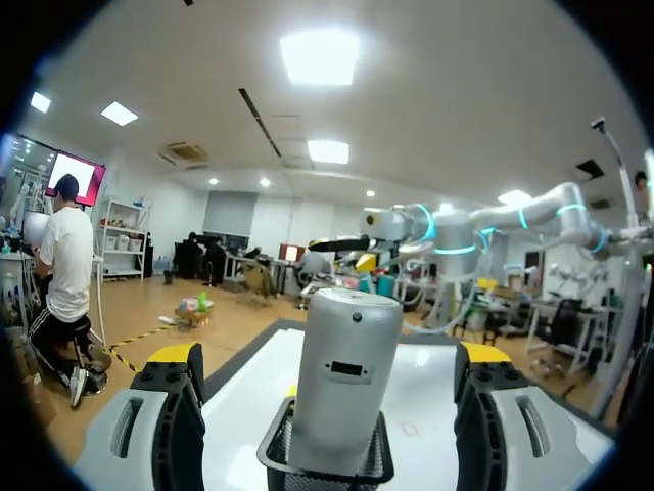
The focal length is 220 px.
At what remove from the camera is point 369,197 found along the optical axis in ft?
15.647

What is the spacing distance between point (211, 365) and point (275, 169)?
3.542m

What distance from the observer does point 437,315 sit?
2.029m

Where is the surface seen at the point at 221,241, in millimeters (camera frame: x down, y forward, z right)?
(-280, 4929, -2782)

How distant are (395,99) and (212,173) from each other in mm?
4013

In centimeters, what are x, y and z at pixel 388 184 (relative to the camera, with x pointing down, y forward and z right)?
(-130.2, 388.4, 107.6)

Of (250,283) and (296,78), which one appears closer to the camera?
(296,78)

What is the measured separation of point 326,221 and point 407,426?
4834 mm

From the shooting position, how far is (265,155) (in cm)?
341.4

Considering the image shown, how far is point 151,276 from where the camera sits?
3586mm

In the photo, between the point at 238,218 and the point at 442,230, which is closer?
the point at 442,230

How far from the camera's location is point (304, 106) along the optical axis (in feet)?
6.695

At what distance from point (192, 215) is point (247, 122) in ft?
12.009

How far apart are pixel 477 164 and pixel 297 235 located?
12.962 ft

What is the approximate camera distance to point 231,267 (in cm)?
486.8

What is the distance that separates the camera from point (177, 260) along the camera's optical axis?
435.6cm

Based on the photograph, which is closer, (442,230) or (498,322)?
(442,230)

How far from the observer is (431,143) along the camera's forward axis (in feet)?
7.756

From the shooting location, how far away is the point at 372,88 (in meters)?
1.623

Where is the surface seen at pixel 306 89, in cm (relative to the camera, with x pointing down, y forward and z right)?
(-167.0, 173.9, -26.7)

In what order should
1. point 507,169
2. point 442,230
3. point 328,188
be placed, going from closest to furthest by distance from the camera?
point 442,230 → point 507,169 → point 328,188

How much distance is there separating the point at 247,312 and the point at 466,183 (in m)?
4.249

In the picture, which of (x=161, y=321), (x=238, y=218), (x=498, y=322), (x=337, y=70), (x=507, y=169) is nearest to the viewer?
(x=337, y=70)
